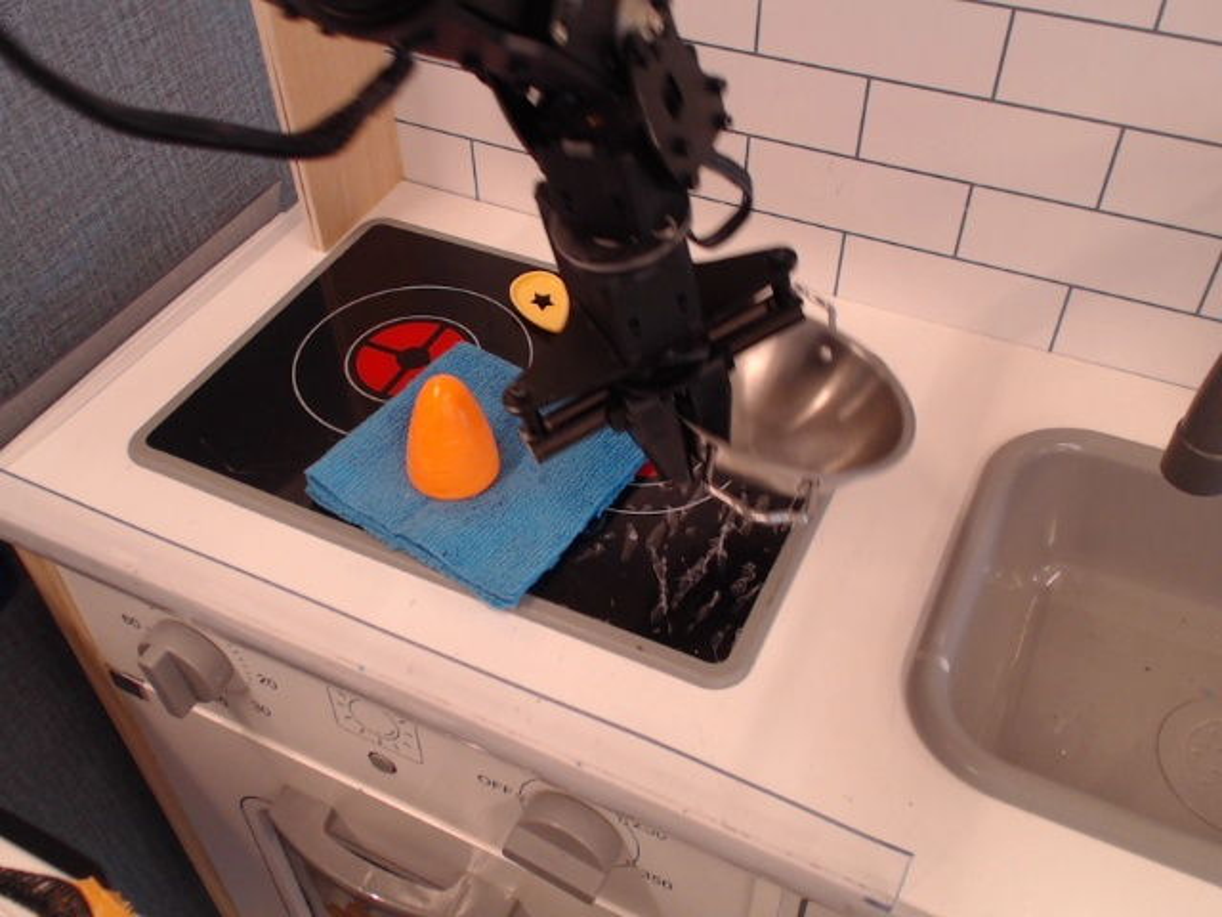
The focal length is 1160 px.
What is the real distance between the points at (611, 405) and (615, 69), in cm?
12.4
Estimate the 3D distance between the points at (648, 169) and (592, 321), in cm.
7.2
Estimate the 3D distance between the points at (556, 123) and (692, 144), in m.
0.037
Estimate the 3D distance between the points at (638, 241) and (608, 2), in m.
0.073
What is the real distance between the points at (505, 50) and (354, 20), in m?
0.046
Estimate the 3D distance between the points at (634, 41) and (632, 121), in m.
0.032
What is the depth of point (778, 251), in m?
0.371
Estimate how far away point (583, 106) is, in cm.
30.6
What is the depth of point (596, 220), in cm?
31.9
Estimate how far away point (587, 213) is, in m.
0.318
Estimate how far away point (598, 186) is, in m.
0.308
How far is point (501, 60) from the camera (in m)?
0.262
